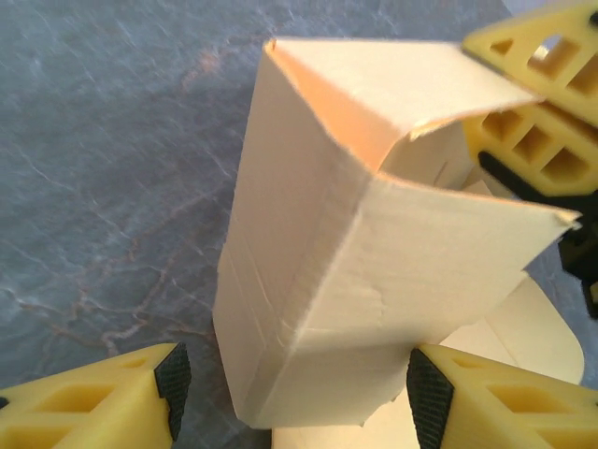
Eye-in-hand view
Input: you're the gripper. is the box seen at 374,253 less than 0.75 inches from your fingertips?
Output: no
